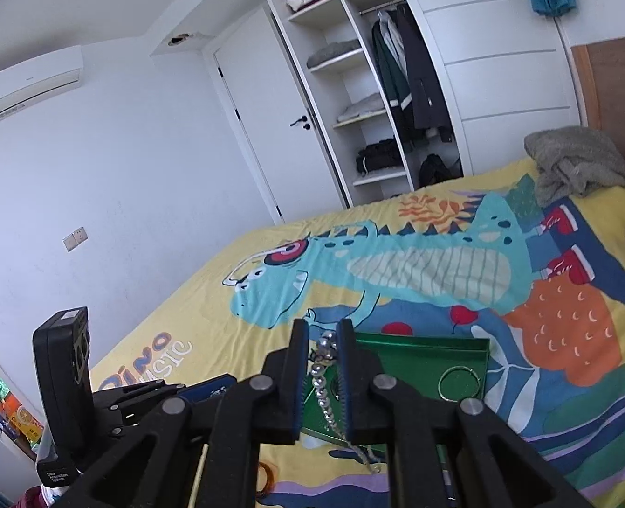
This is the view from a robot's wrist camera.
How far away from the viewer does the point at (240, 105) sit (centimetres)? Its depth is about 229.9 centimetres.
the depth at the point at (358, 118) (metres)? Close to 1.498 metres.
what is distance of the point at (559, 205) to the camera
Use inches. Looks like 20.3 inches.
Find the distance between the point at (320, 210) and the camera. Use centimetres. It's roughly 240.0 centimetres from the lens.
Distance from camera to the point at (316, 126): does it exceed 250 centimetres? No.
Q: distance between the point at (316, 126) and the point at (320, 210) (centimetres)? The distance is about 71.9 centimetres.
